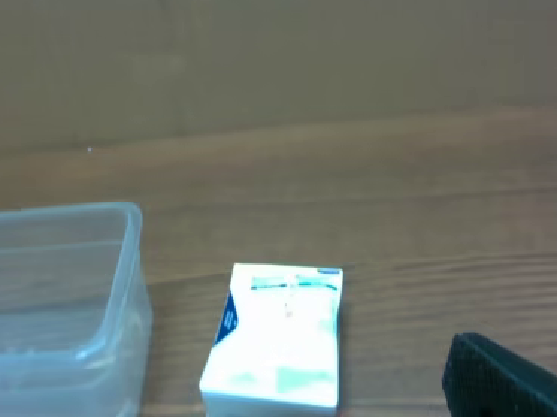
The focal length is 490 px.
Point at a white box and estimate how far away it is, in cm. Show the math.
Location: (269, 375)
Edge pixels: (214, 346), (338, 352)
Size in the image = sqrt((338 - 214)^2 + (352 - 346)^2) = 124 px
Physical size: about 7.6 cm
Distance from the camera = focal length * physical size / size in the image = 490 * 7.6 / 124 = 30.0 cm
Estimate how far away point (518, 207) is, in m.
0.430
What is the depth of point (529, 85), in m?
0.579
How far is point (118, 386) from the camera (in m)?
0.283
